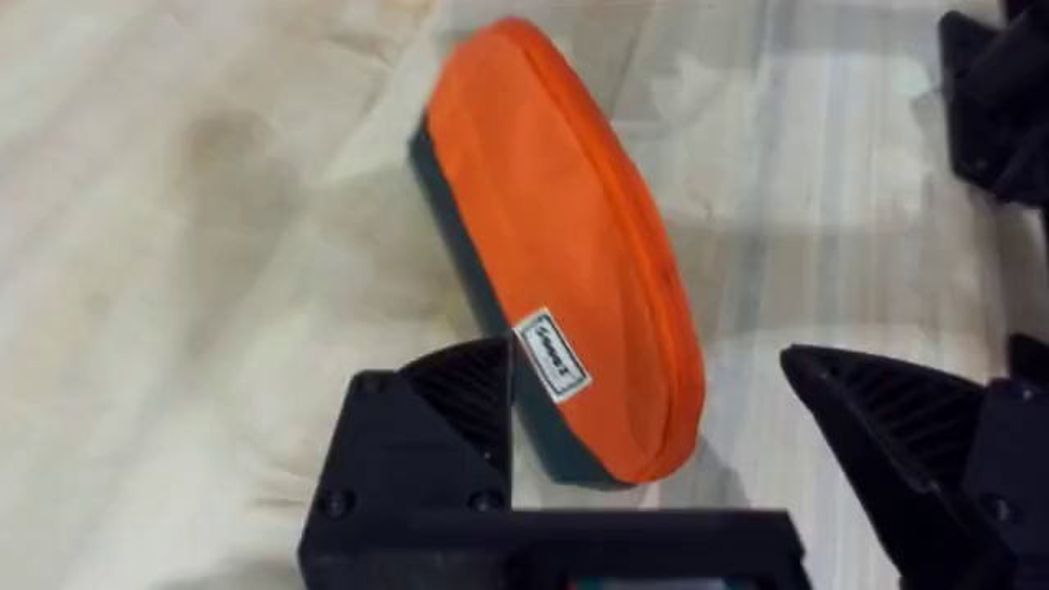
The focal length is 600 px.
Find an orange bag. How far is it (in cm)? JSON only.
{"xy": [541, 199], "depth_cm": 24.3}
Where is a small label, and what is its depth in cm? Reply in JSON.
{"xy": [554, 361], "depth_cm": 24.3}
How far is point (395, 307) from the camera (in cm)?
29.8
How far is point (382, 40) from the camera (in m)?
0.379
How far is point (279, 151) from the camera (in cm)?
32.6
